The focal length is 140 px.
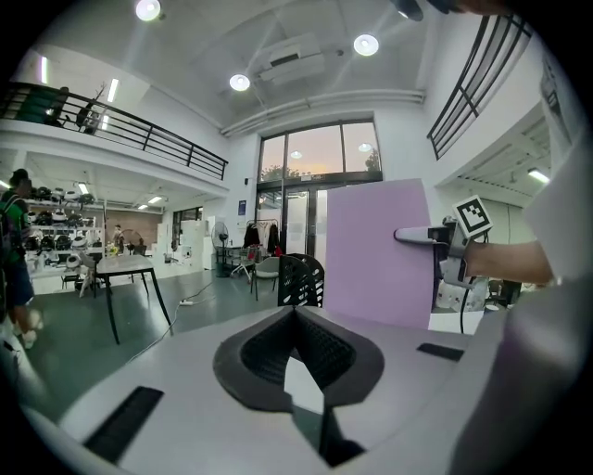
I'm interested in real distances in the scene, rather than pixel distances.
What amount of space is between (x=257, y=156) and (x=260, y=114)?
1289mm

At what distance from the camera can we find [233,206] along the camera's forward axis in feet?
13.447

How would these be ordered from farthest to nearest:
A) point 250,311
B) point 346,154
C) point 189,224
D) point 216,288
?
point 189,224 > point 346,154 > point 216,288 > point 250,311

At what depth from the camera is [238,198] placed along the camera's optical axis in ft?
13.209

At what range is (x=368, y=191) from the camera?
0.958 feet

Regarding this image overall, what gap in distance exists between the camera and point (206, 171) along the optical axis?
143.92 inches

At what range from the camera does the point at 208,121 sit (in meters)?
3.362

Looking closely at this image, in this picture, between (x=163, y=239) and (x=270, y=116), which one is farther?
(x=163, y=239)

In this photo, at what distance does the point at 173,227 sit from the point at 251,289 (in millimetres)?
5711

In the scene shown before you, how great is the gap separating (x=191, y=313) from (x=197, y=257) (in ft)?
9.884

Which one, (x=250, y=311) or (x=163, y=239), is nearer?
(x=250, y=311)

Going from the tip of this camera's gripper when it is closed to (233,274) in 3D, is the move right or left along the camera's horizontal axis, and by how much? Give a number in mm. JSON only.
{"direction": "left", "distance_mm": 1513}

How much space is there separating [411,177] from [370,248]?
3520 mm

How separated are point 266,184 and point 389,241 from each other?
4.142 m

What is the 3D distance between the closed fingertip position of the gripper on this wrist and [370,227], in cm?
25.3

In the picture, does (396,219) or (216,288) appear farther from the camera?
(216,288)

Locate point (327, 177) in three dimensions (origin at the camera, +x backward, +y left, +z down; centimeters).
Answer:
(-332.7, -92.1, -154.5)

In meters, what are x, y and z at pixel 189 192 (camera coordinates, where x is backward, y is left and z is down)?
(-3.698, 3.161, -1.437)

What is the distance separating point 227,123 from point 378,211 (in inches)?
232.32

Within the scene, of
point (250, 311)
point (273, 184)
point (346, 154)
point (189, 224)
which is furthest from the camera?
point (189, 224)

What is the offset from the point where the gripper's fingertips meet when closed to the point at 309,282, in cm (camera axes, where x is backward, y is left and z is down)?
(-22.6, -3.8, 5.5)

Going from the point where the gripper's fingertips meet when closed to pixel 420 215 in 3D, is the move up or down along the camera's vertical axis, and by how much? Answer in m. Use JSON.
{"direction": "up", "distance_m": 0.100}

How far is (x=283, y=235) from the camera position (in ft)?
12.538

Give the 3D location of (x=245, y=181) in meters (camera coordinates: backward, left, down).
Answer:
(-3.921, 1.377, -1.715)

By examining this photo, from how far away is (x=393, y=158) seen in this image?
253.3cm

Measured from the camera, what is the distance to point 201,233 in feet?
13.152

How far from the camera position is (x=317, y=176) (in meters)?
3.418
